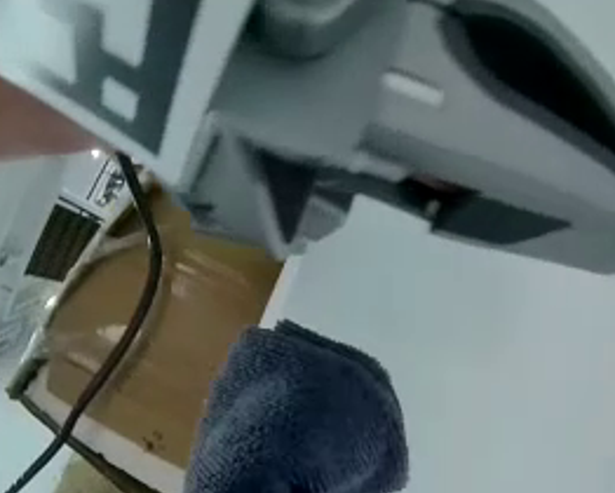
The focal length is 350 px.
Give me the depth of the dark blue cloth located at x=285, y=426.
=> Approximately 0.075 meters.
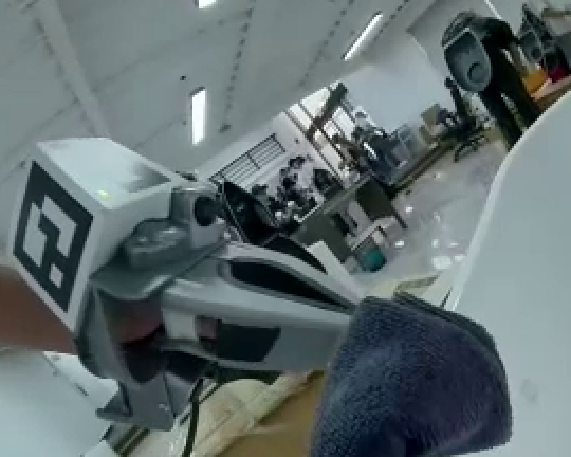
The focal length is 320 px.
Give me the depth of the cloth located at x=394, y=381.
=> Approximately 0.072 meters.
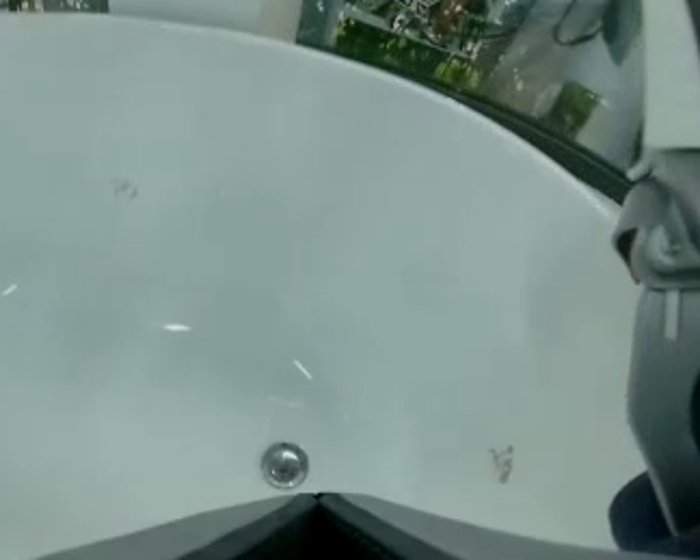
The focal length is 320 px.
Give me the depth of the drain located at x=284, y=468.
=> Approximately 0.418 meters.
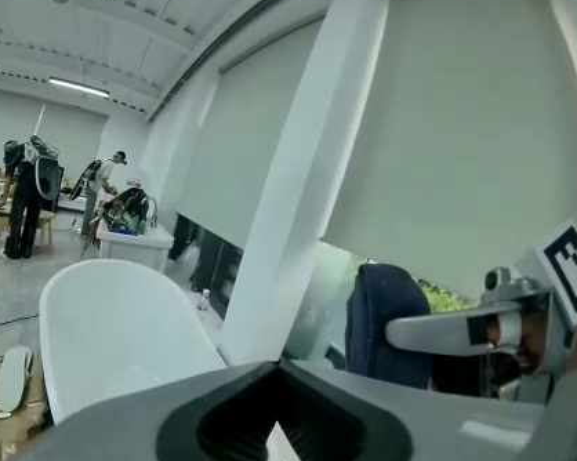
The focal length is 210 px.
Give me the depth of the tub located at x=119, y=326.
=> Approximately 0.864 meters.
